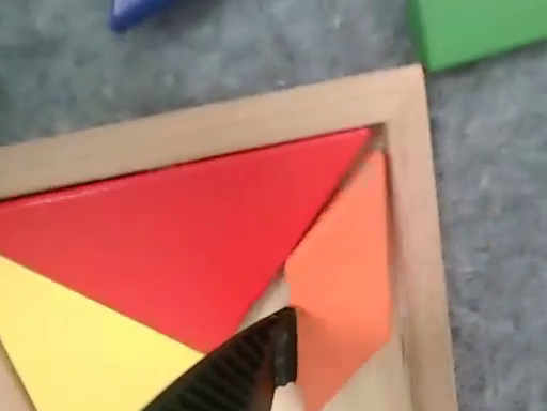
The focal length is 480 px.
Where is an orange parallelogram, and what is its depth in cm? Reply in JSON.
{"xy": [347, 291], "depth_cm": 13.4}
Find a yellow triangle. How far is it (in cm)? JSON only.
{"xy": [79, 356], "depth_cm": 13.4}
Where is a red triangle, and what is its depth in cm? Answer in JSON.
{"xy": [176, 226], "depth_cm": 12.2}
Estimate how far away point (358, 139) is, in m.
0.12
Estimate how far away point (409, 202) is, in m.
0.13
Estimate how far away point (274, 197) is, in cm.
12.3
